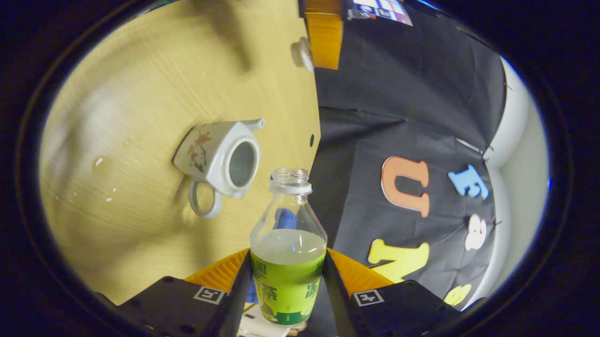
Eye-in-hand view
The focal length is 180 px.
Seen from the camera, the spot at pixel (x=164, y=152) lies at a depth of 11.8 centimetres.
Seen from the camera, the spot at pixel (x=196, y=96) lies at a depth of 14.1 centimetres.
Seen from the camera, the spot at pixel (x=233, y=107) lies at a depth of 21.2 centimetres.
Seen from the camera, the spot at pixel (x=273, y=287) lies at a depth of 9.7 centimetres.
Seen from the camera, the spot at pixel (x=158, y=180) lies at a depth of 11.5 centimetres.
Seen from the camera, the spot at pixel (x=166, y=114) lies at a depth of 11.2 centimetres.
